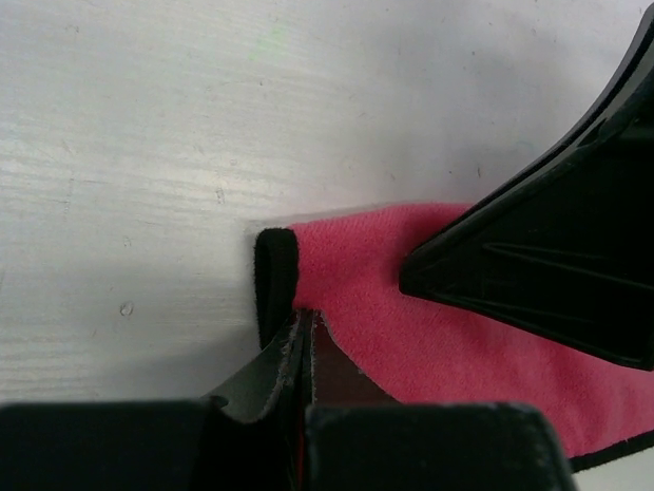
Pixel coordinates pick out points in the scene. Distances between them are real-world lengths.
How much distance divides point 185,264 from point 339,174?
0.221 feet

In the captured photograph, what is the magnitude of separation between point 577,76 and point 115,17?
0.774 feet

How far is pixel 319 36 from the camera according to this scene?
0.16m

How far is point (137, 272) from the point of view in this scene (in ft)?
0.42

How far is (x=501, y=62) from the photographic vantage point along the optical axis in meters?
0.20

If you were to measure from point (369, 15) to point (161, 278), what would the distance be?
13.4cm

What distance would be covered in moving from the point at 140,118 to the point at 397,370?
13.1cm

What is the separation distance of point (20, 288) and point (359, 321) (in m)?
0.11

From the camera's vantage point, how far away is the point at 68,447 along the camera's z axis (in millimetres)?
31

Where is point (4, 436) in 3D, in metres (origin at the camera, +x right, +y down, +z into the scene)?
(-0.025, 0.015, 0.032)

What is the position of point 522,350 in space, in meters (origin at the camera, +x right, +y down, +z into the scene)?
(0.093, 0.050, 0.194)

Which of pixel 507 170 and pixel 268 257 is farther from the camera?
pixel 507 170

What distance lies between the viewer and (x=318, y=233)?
0.15 meters

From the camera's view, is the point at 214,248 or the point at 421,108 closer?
the point at 214,248

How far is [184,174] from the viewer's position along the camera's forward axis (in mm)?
137

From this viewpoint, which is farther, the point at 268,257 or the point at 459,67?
the point at 459,67

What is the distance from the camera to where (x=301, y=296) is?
14.9 cm

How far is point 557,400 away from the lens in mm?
200

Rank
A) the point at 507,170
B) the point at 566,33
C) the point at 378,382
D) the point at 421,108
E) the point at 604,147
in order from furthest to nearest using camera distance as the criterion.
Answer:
the point at 566,33 → the point at 507,170 → the point at 421,108 → the point at 378,382 → the point at 604,147

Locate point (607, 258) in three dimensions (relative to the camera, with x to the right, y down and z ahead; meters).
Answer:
(0.081, 0.004, 0.117)

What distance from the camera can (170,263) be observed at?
134 millimetres

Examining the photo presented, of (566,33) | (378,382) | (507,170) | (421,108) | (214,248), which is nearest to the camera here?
(214,248)

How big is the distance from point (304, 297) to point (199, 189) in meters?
0.05
